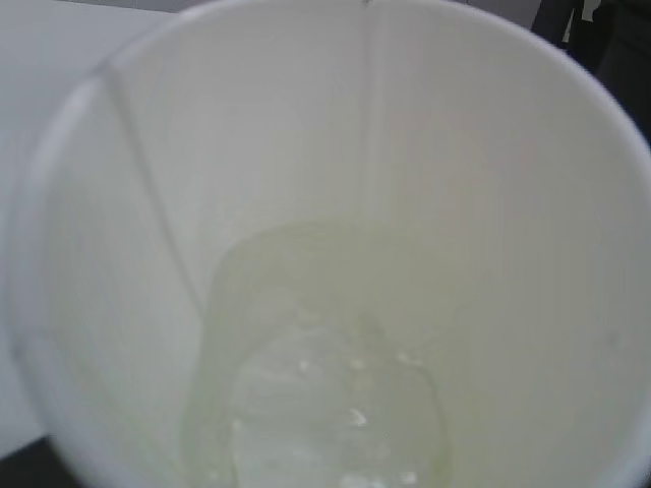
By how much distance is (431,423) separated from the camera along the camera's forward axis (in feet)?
0.656
